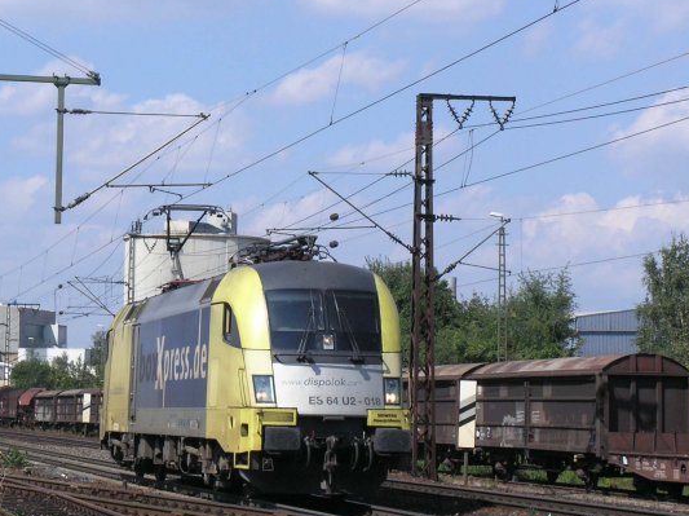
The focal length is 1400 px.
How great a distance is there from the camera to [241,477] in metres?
22.0

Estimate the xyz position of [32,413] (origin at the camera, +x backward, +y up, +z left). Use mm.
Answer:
(-75505, -8489, 17005)

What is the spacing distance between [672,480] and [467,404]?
935 cm

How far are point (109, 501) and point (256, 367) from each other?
416cm

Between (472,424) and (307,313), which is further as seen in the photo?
(472,424)

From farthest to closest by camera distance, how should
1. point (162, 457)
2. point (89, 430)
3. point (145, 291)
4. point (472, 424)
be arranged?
point (145, 291) → point (89, 430) → point (472, 424) → point (162, 457)

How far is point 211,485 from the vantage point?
24654mm

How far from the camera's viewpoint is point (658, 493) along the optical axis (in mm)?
30140

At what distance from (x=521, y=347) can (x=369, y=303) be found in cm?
5257

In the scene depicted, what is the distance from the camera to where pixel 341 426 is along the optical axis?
2022 cm

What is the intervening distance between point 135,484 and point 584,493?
9.19 m

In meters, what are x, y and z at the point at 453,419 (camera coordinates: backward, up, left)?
(-35.67, -4.08, -2.73)

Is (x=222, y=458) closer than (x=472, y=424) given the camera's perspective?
Yes

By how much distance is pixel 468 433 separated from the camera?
114 feet

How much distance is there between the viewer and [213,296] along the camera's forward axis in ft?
70.7

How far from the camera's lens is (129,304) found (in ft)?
100

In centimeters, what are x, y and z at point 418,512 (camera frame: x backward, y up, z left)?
(-2180, -393, -113)

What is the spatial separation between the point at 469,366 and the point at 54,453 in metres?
14.1

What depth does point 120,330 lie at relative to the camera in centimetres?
3031

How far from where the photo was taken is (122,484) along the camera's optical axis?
93.8 ft

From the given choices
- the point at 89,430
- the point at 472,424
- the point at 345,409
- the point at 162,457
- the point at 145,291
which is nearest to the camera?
the point at 345,409

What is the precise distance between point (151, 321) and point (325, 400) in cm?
736

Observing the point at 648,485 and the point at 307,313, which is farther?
the point at 648,485
